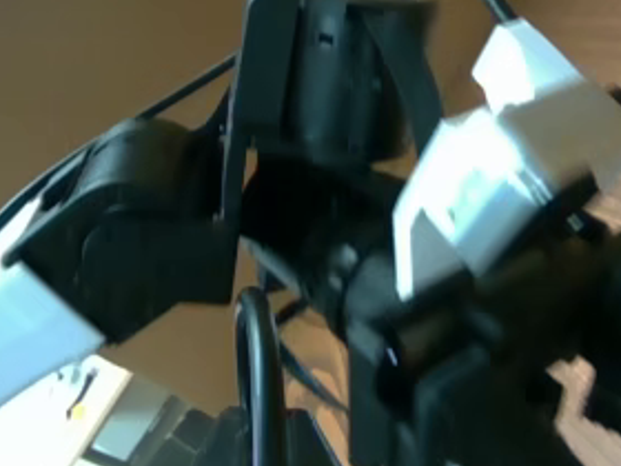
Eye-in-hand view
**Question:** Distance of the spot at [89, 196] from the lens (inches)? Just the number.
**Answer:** 9.8

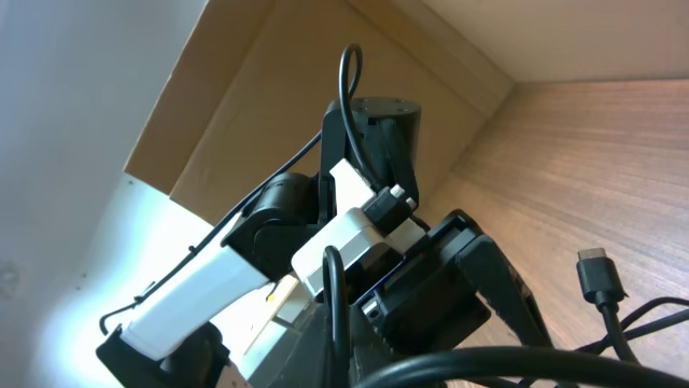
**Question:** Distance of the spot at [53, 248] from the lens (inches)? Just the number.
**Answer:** 93.6

